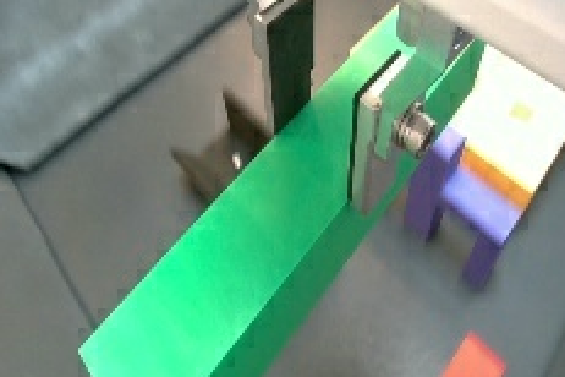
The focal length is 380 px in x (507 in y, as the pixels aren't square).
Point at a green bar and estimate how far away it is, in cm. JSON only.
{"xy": [174, 361], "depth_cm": 11.4}
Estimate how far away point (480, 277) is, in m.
0.362
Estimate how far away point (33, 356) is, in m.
0.322
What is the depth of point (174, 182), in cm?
45.8
